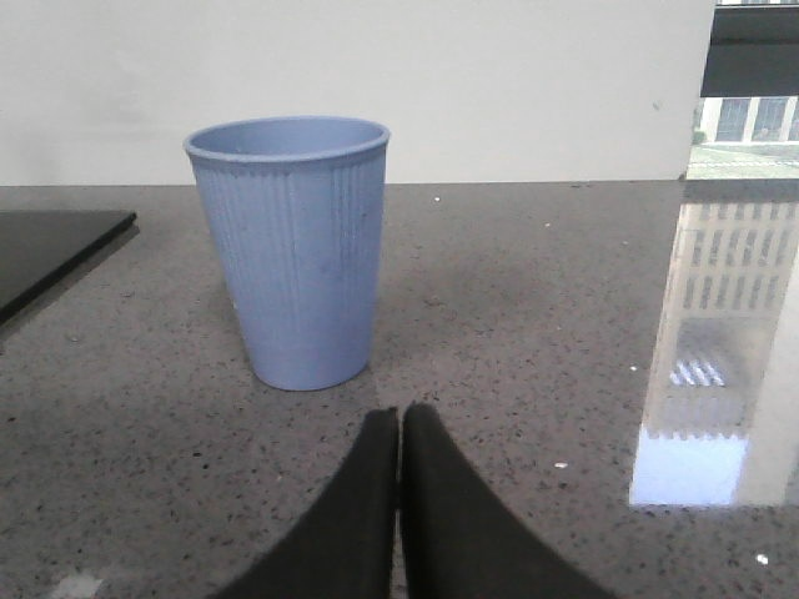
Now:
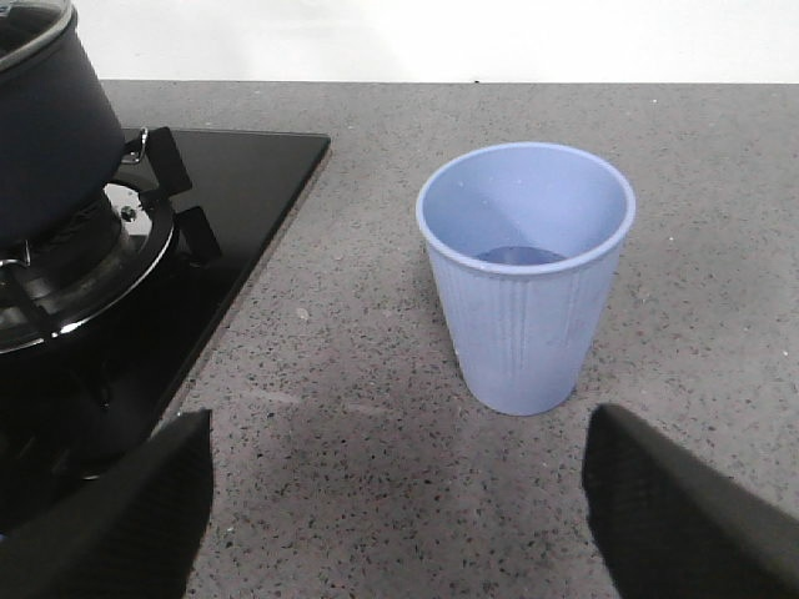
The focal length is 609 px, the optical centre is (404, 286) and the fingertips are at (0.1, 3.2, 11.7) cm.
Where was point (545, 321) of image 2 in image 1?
[313, 234]
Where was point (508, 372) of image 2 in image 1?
[287, 318]
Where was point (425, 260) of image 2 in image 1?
[222, 289]
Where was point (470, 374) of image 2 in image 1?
[252, 342]
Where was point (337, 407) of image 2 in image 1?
[98, 405]
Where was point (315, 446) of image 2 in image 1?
[61, 439]
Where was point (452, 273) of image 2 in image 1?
[216, 185]
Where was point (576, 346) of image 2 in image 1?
[354, 283]
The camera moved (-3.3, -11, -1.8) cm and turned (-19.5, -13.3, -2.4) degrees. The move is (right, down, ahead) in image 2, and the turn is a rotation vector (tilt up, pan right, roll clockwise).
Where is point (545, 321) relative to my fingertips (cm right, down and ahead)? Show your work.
Match in image 1: (313, 234)
Lens distortion: small
Without the rotation = (313, 234) rotated by (19.5, 13.3, 2.4) degrees = (462, 9)
Shift in y = 9 - 321 = -312 px
Pixels from centre = 9 - 286 = -277 px
Depth = (focal length × move down - pixels from centre × move ahead) / shift = (609 × (-11) - (-277) × (-1.8)) / (-312) = (-6699 - 498.6) / (-312) = -7197.6 / (-312) = 23.1 cm
Right of the camera = (x - centre x) × depth / focal length = (545 - 404) × 23.1 / 609 = 5.3 cm
Down from the camera = (y - centre y) × depth / focal length = (321 - 286) × 23.1 / 609 = 1.3 cm
From the fingertips = (right, down, depth) - fingertips = (5.3, 1.3, 23.1) - (0.1, 3.2, 11.7) = (5.2, -1.9, 11.4) cm
Between the fingers? no
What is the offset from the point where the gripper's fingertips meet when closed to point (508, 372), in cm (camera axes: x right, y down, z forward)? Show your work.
Match in image 1: (287, 318)
Lens distortion: small
Without the rotation = (287, 318) rotated by (19.5, 13.3, 2.4) degrees = (432, 104)
Shift in y = 104 - 372 = -268 px
Pixels from centre = 104 - 286 = -182 px
Depth = (focal length × move down - pixels from centre × move ahead) / shift = (609 × (-11) - (-182) × (-1.8)) / (-268) = (-6699 - 327.6) / (-268) = -7026.6 / (-268) = 26.2 cm
Right of the camera = (x - centre x) × depth / focal length = (508 - 404) × 26.2 / 609 = 4.5 cm
Down from the camera = (y - centre y) × depth / focal length = (372 - 286) × 26.2 / 609 = 3.7 cm
From the fingertips = (right, down, depth) - fingertips = (4.5, 3.7, 26.2) - (0.1, 3.2, 11.7) = (4.4, 0.5, 14.5) cm
Between the fingers? no
